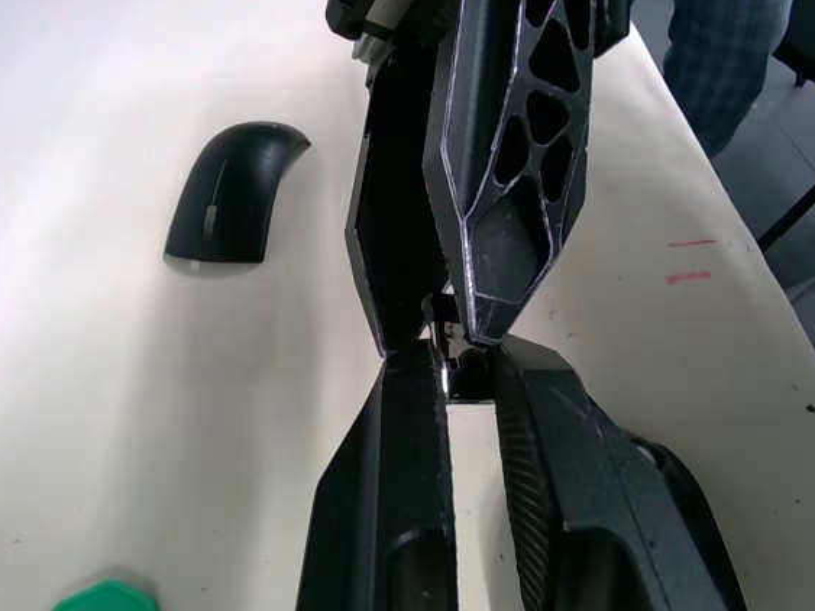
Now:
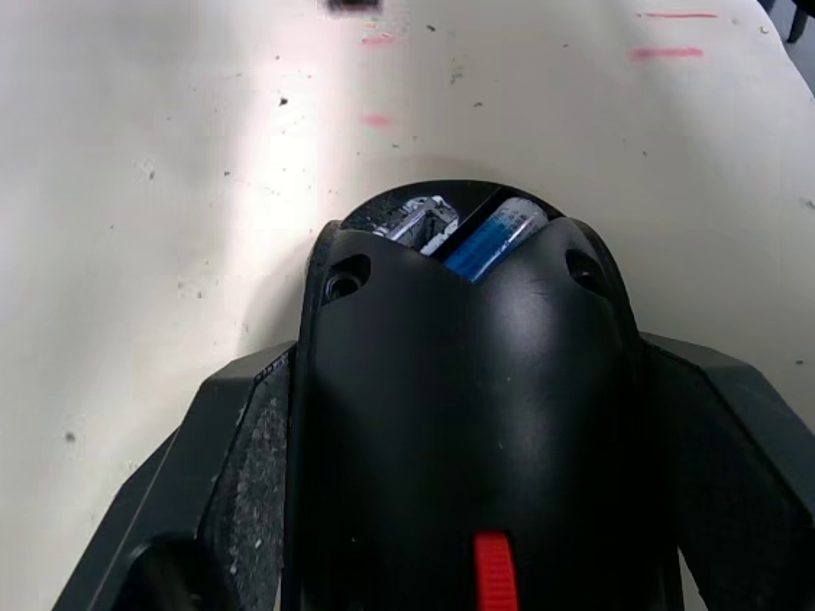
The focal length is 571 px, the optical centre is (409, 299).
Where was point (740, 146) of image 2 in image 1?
[743, 348]
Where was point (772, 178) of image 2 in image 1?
[766, 370]
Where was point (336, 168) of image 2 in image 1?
hidden
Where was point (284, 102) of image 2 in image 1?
hidden
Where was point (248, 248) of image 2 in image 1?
[456, 457]
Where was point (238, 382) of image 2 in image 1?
on the gripper
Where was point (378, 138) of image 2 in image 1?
hidden
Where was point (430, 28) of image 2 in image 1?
hidden
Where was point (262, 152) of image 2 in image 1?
hidden
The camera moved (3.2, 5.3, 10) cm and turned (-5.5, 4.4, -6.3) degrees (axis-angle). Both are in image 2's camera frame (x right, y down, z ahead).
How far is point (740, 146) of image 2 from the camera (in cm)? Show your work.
In image 1: (743, 348)
Lens distortion: small
With the camera's turn undone = (743, 348) rotated by (5.5, -4.4, 6.3) degrees = (681, 325)
Parallax in y = 325 - 146 = 179 px
Pixels from centre = 325 - 299 = 26 px
Depth = (focal length * move down - pixels from centre * move ahead) / parallax = (571 * 5.3 - 26 * 10) / 179 = (3026.3 - 260) / 179 = 2766.3 / 179 = 15.5 cm
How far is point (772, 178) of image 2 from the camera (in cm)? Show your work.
In image 1: (766, 370)
Lens distortion: small
With the camera's turn undone = (766, 370) rotated by (5.5, -4.4, 6.3) degrees = (698, 347)
Parallax in y = 347 - 178 = 169 px
Pixels from centre = 347 - 299 = 48 px
Depth = (focal length * move down - pixels from centre * move ahead) / parallax = (571 * 5.3 - 48 * 10) / 169 = (3026.3 - 480) / 169 = 2546.3 / 169 = 15.1 cm
